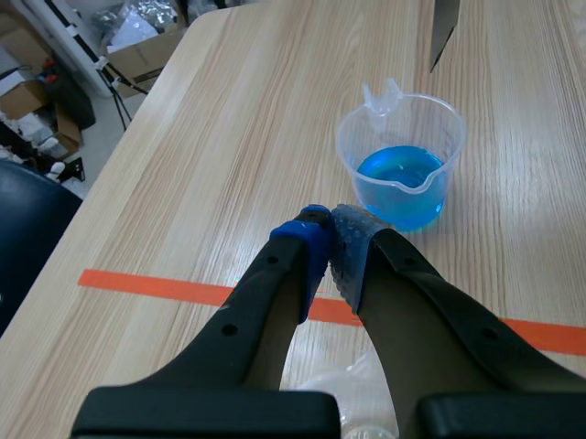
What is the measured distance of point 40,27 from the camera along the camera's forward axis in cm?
198.7

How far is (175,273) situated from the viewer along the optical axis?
360 millimetres

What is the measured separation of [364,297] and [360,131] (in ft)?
0.736

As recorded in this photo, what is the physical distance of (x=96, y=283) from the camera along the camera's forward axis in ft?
1.243

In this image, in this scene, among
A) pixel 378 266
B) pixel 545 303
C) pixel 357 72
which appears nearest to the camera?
pixel 378 266

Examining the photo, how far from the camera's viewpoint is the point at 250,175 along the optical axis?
1.338ft

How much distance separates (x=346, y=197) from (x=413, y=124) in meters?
0.092

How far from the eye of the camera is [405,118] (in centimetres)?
30.2

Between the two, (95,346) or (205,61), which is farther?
(205,61)

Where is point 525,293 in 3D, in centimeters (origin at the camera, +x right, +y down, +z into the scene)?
(17.1, 5.0, 26.6)

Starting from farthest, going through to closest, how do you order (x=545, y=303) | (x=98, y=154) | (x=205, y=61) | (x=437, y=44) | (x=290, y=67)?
(x=98, y=154) → (x=205, y=61) → (x=290, y=67) → (x=545, y=303) → (x=437, y=44)

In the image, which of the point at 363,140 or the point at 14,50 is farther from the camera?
the point at 14,50

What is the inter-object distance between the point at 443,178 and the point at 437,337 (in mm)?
205

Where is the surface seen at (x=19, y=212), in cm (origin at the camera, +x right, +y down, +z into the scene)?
(-38.7, -1.9, 49.9)

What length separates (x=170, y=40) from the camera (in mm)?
1952

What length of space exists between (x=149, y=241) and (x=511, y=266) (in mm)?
347

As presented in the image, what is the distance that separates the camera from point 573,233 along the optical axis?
281 millimetres

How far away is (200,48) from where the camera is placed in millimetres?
604

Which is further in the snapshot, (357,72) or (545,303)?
(357,72)

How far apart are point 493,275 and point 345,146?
0.508 ft

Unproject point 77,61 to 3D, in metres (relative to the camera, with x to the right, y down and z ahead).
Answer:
(-1.276, -0.960, 2.077)

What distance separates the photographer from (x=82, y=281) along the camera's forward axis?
38.6cm

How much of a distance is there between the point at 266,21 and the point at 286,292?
2.048ft
